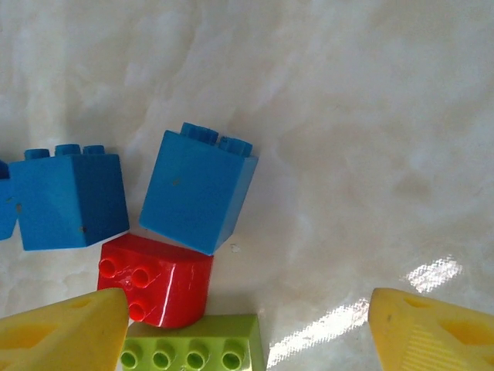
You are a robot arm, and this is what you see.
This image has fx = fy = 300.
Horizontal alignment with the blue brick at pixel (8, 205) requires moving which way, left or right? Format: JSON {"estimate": "left"}
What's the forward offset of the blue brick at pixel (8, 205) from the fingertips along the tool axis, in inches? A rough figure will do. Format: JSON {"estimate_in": 3}
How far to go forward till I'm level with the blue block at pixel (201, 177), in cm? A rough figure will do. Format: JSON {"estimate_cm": 3}
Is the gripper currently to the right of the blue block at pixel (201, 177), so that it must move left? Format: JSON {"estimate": true}
